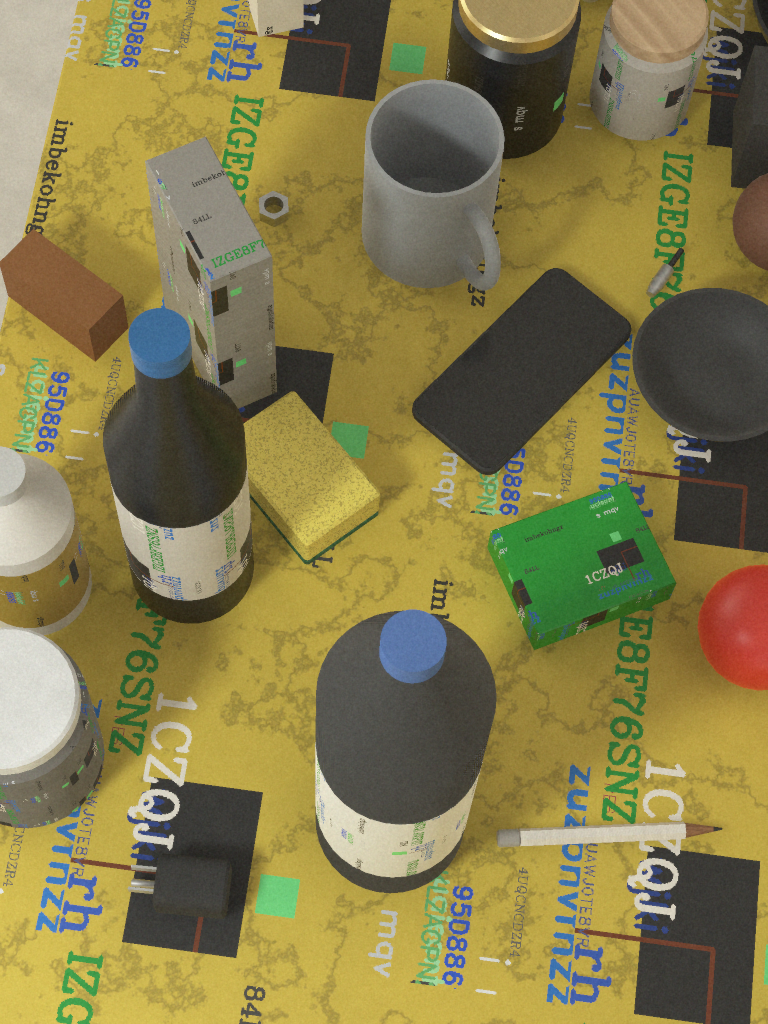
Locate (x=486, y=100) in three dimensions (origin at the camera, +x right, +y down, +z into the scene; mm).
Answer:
(64, -256, 1290)

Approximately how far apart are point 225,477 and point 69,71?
44.9cm

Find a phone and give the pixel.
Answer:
(521, 371)

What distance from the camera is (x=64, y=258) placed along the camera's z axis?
1314 mm

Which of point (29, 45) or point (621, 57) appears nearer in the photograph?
point (621, 57)

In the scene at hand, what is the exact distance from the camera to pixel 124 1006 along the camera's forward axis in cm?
117.3

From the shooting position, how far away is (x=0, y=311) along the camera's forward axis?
94.88 inches

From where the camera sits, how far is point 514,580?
1.253m

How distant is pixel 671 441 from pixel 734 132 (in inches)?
9.27

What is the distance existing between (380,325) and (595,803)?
0.344 metres

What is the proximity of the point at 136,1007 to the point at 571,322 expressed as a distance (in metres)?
0.512

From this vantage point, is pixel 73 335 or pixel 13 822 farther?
pixel 73 335

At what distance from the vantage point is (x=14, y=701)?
1119 millimetres

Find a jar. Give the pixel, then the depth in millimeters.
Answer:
(648, 65), 1335 millimeters

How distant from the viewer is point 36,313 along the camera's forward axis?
1.339m

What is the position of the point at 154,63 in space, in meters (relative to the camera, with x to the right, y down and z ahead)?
(-0.158, -0.309, 1.427)

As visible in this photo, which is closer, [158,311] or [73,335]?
[158,311]

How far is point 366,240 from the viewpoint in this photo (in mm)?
1360

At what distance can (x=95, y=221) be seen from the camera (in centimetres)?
137.5
